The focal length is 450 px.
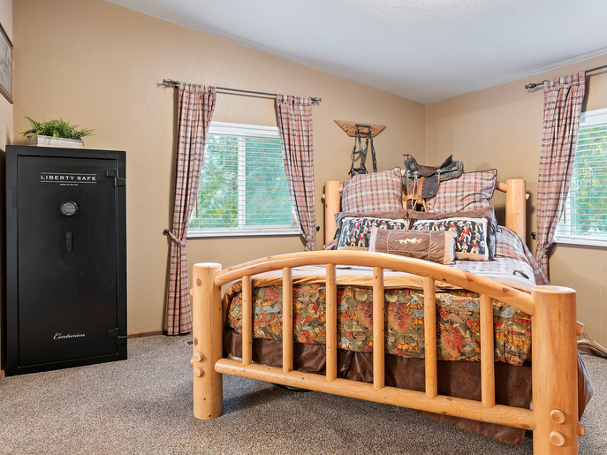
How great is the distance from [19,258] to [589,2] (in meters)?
3.63

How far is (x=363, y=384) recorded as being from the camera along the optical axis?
1851mm

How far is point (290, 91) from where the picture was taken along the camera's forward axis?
4040 mm

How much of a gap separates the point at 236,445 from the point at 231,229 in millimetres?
2240

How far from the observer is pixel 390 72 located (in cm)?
391

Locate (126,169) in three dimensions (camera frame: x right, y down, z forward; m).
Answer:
(-1.35, -0.45, 3.40)

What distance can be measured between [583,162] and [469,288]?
2.38 m

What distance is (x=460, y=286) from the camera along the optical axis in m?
1.62

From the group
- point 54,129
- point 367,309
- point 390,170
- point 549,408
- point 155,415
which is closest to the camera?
point 549,408

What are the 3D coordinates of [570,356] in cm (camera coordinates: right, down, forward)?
(88, 42, 148)

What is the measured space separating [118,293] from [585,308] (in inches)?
130

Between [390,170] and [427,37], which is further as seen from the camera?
[390,170]

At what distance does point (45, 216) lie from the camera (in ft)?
9.08

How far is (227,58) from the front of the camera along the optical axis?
3799 mm

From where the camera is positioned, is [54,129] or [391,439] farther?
[54,129]

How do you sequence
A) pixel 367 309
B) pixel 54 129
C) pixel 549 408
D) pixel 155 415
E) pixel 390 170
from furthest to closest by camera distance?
pixel 390 170 → pixel 54 129 → pixel 155 415 → pixel 367 309 → pixel 549 408

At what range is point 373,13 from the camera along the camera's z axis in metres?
2.85

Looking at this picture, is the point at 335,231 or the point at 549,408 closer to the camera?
the point at 549,408

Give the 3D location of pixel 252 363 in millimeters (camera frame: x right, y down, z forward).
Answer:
(-239, 632, 2085)

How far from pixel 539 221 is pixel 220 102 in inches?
109

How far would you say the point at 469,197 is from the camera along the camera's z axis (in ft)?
11.5

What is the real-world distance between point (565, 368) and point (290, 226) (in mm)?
2857

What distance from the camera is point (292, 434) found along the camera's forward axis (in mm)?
2014
